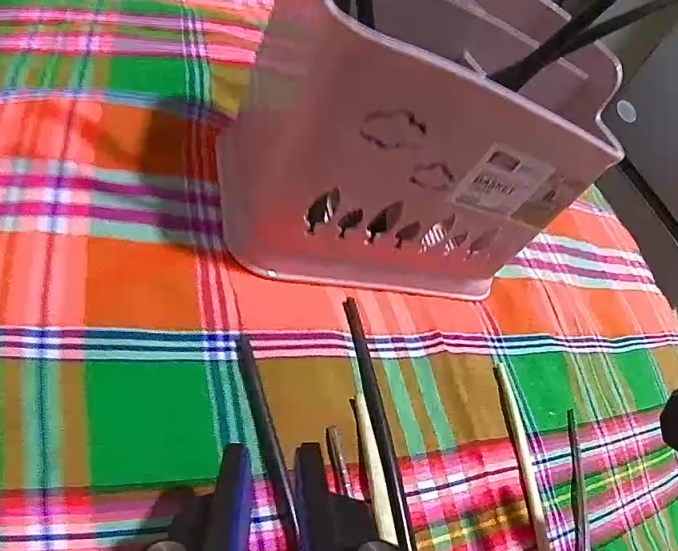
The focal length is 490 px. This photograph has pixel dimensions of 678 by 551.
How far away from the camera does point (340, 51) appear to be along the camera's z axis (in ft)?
0.44

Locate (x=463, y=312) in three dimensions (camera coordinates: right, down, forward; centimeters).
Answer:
(6.3, 1.8, 24.4)

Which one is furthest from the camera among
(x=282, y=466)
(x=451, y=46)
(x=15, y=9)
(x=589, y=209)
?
(x=589, y=209)

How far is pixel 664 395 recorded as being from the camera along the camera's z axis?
293 mm

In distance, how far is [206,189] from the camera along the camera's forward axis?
21.9cm

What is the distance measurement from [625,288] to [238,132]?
0.32 meters

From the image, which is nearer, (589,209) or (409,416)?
(409,416)

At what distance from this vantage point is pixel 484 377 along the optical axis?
0.22m

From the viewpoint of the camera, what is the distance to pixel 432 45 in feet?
0.59

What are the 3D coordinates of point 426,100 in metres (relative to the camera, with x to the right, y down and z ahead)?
(0.029, -0.056, 0.150)

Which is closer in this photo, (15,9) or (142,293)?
(142,293)

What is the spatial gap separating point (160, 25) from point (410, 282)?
0.23 meters

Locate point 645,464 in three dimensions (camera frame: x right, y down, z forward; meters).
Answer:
(0.195, 0.108, 0.245)

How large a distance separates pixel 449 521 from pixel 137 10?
349 millimetres

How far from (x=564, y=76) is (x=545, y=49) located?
0.06m

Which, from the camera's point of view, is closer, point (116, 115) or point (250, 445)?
point (250, 445)

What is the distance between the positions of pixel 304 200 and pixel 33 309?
4.11 inches

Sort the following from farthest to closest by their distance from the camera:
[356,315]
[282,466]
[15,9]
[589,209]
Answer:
[589,209] → [15,9] → [356,315] → [282,466]

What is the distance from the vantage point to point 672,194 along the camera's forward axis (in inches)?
38.79

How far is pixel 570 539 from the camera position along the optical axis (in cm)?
18.8

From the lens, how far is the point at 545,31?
22.7 cm

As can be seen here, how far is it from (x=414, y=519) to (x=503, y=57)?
19.0cm

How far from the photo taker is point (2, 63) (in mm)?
203
